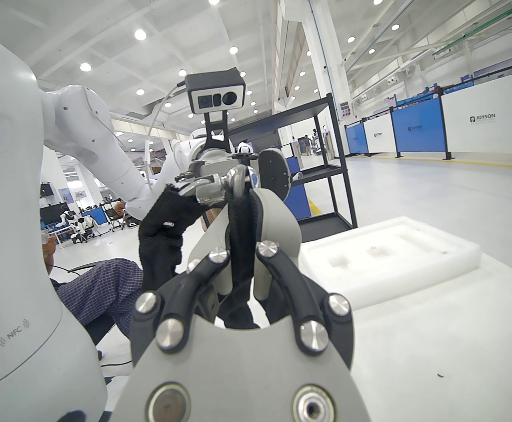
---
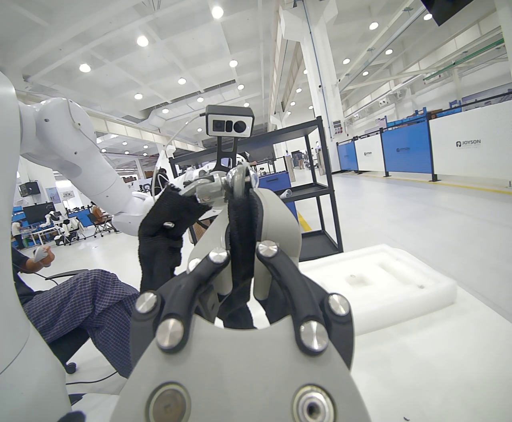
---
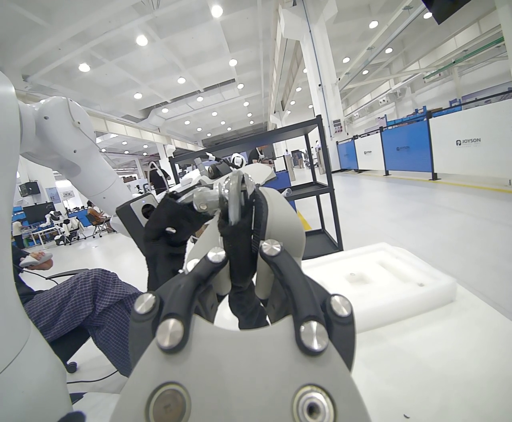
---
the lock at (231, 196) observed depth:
10.5 centimeters
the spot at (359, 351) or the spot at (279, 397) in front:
the spot at (279, 397)
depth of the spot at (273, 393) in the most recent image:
4.6 centimeters
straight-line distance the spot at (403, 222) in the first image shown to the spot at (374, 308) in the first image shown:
26.9 centimeters
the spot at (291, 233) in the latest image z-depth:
10.2 centimeters
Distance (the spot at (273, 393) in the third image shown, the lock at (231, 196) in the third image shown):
8.0 centimeters
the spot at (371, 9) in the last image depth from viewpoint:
386.0 centimeters
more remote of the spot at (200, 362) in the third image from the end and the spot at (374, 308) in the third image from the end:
the spot at (374, 308) in the third image from the end
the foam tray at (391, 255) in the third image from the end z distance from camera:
38.6 centimeters
